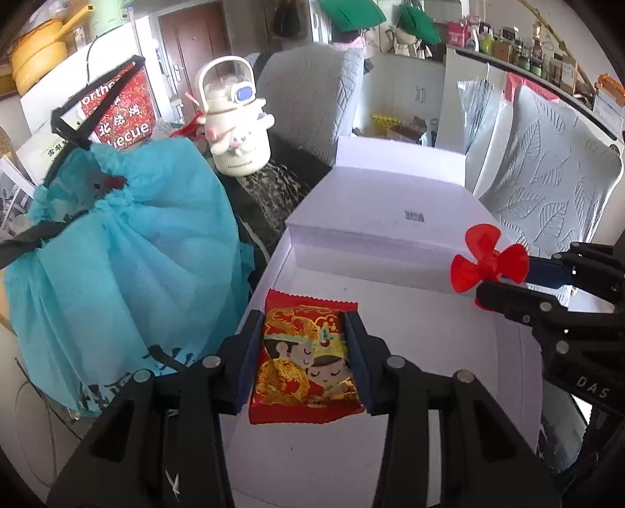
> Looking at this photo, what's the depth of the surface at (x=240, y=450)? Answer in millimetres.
129 mm
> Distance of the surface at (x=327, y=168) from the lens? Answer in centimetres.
37.5 cm
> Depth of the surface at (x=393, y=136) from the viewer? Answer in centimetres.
165.4 cm
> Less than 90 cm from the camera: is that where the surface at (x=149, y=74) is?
yep
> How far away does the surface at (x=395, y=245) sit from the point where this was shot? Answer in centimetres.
18.3 cm
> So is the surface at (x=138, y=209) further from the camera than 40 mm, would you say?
yep
